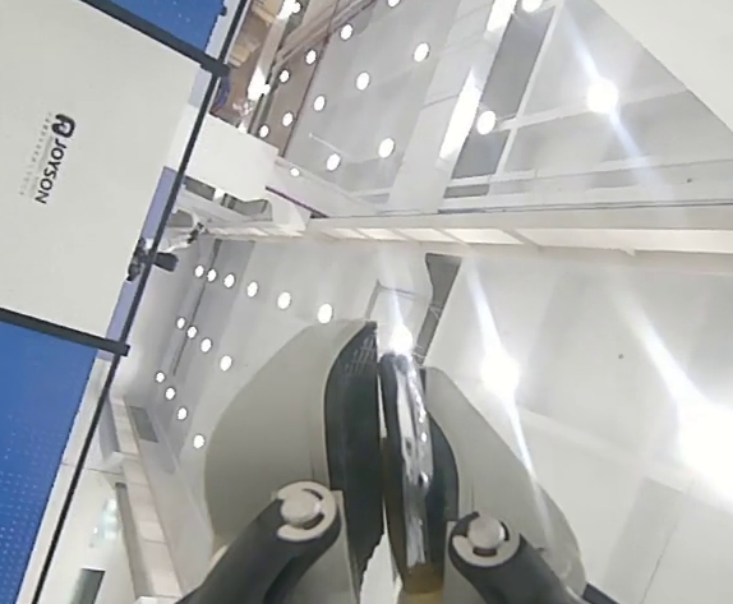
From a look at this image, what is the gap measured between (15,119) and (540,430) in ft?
14.23

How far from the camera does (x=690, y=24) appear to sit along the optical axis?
3.65 m

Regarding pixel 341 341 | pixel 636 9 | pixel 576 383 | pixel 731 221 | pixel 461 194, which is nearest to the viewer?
pixel 341 341

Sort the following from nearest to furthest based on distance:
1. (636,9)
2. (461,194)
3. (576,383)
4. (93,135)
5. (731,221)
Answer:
(93,135), (636,9), (731,221), (576,383), (461,194)

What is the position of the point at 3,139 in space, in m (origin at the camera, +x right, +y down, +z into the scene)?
(-1.551, -0.687, 2.772)

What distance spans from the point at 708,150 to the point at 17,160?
454.5 cm

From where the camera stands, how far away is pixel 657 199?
4.84 m

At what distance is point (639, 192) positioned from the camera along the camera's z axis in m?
4.93

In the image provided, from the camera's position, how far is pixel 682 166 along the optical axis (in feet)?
15.53

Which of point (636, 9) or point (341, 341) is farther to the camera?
point (636, 9)

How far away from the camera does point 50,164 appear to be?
2.85 m

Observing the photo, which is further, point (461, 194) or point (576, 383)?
point (461, 194)

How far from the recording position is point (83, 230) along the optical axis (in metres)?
2.93

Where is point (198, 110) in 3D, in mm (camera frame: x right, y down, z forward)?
(-785, -890, 3051)

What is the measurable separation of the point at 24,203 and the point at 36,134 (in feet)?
0.98

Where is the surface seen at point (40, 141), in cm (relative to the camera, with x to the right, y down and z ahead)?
(-141.5, -69.2, 281.9)

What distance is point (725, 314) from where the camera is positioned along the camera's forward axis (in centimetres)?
466.8

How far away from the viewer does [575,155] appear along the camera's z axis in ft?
17.22

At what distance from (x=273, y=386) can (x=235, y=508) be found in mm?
23

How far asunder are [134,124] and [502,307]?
3825mm

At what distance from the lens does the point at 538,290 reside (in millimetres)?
5683

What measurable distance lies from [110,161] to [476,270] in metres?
3.96

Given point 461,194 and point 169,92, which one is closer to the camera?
point 169,92
